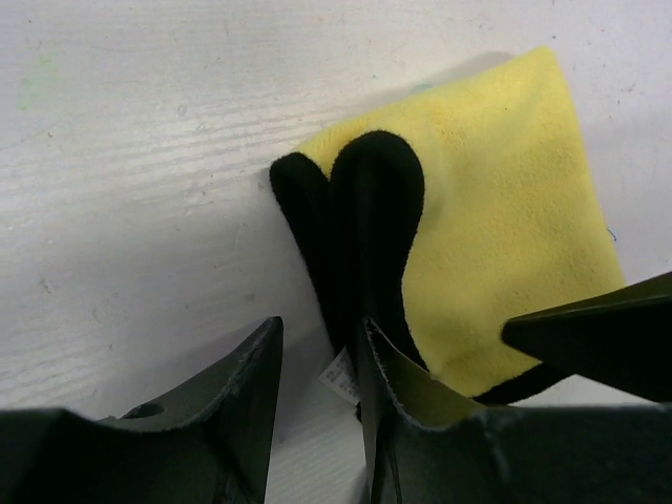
Q1. After a quarter turn to the right, which edge would the towel @ (x=442, y=212) be closer to, the top or bottom?
a) bottom
b) top
A1. a

Q2. One statement says the yellow cloth @ (x=511, y=242) is right of the image centre; another says it is left. Which should be rejected, the second or the first?
a) the first
b) the second
A2. b

